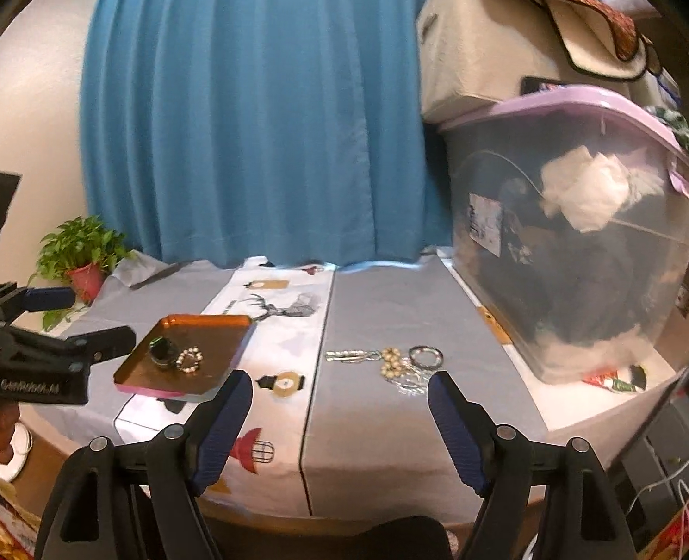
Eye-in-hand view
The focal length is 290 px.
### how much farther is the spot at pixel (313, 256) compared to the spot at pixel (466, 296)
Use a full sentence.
The front-to-back separation from the spot at pixel (466, 296) back to the spot at pixel (313, 256) is 24.1 centimetres.

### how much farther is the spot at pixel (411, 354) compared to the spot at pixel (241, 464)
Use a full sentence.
The front-to-back separation from the spot at pixel (241, 464) back to the spot at pixel (411, 354) is 18.7 centimetres.

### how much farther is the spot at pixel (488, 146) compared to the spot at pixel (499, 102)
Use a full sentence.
The front-to-back separation from the spot at pixel (499, 102) back to the spot at pixel (488, 146) is 10.8 centimetres.

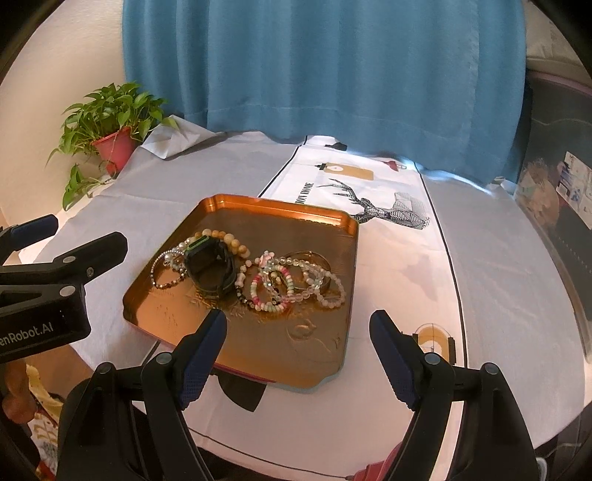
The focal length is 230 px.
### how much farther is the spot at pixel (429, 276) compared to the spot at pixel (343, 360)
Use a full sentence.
The front-to-back separation from the spot at pixel (343, 360) back to the spot at pixel (429, 276) is 7.8 centimetres.

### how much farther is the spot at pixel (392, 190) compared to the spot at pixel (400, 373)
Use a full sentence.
The front-to-back separation from the spot at pixel (400, 373) back to the spot at pixel (392, 190) is 35.4 centimetres.

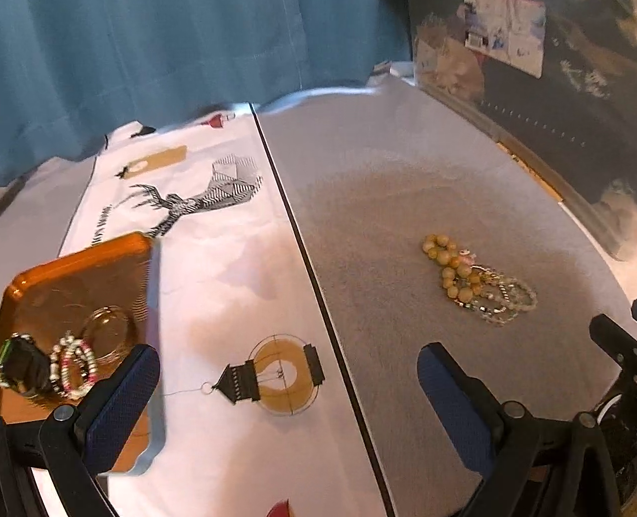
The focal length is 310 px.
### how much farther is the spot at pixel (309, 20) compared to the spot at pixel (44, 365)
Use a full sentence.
The front-to-back separation from the spot at pixel (44, 365) back to the spot at pixel (309, 20) is 24.3 centimetres.

